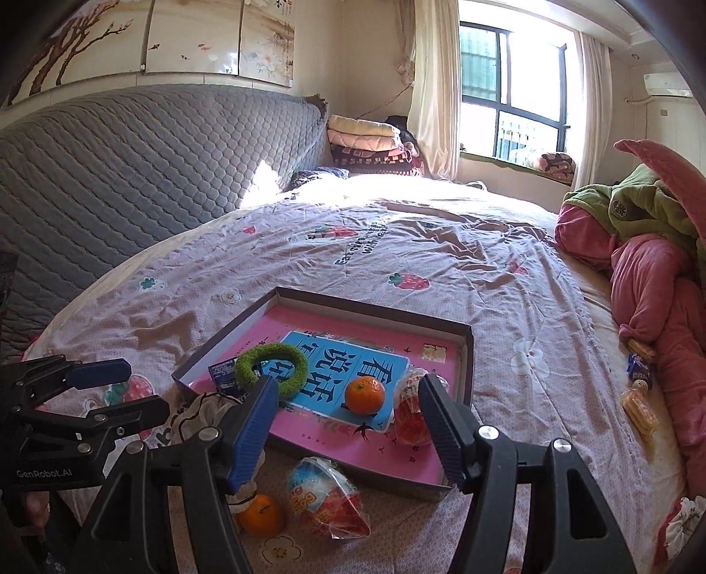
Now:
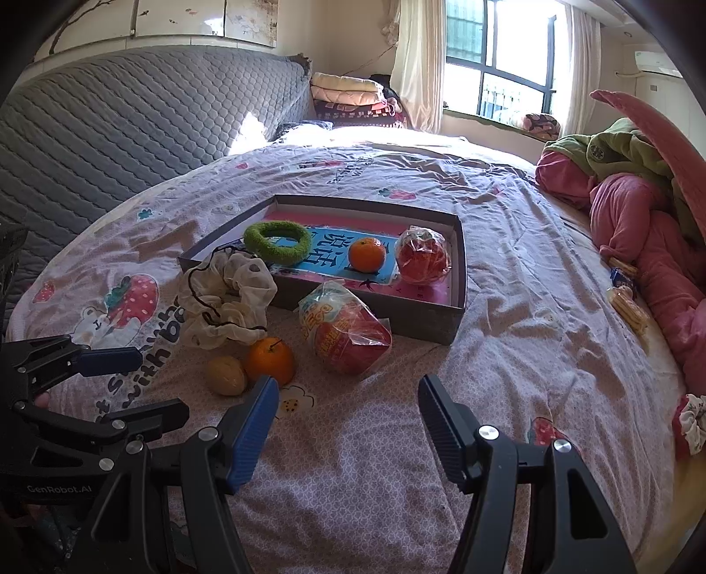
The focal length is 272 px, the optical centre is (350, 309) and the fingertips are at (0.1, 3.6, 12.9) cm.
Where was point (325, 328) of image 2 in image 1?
[308, 516]
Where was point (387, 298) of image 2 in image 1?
[375, 471]
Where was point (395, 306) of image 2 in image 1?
[383, 479]
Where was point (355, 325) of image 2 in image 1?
[336, 517]
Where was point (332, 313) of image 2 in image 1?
[315, 504]
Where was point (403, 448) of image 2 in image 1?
out of view
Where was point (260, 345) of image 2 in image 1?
[251, 505]
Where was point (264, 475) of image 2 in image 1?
out of view
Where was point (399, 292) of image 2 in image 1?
[394, 447]
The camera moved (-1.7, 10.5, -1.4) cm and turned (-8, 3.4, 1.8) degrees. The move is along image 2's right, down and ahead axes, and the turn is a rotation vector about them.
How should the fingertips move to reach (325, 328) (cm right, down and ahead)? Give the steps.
In image 1: (308, 516)
Lens distortion: too large to triangulate
Estimated depth: about 17.0 cm
Right of the camera = (x - centre x) * depth / focal length = (325 - 350) * 17.0 / 272 = -1.6 cm
Down from the camera = (y - centre y) * depth / focal length = (328 - 309) * 17.0 / 272 = 1.2 cm
From the fingertips = (right, down, depth) - fingertips = (-1.6, 1.2, 17.0) - (0.1, 3.6, 12.9) = (-1.7, -2.4, 4.1) cm
Between the fingers? no
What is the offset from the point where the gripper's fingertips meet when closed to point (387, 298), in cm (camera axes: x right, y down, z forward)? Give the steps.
In image 1: (375, 471)
Lens distortion: too large to triangulate
Estimated depth: about 20.6 cm
Right of the camera = (x - centre x) * depth / focal length = (387 - 350) * 20.6 / 272 = 2.8 cm
Down from the camera = (y - centre y) * depth / focal length = (298 - 309) * 20.6 / 272 = -0.8 cm
From the fingertips = (right, down, depth) - fingertips = (2.8, -0.8, 20.6) - (0.1, 3.6, 12.9) = (2.7, -4.4, 7.7) cm
Between the fingers? no
